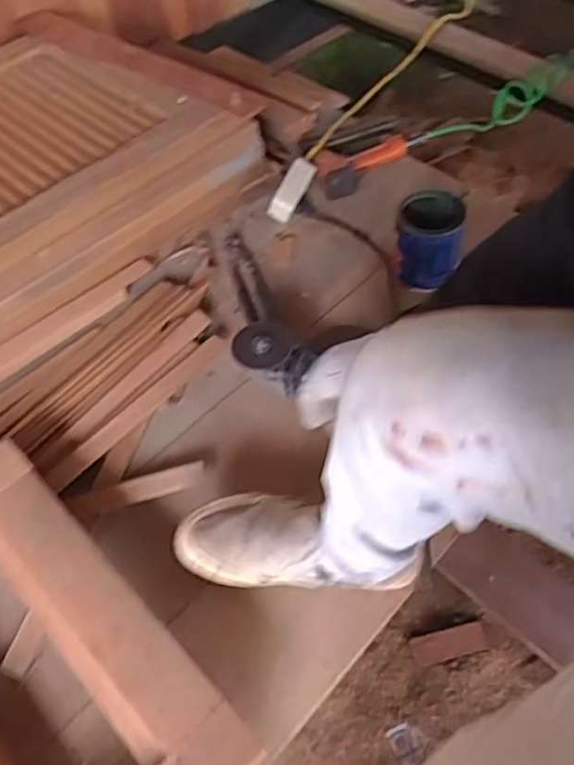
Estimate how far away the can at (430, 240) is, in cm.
105.3
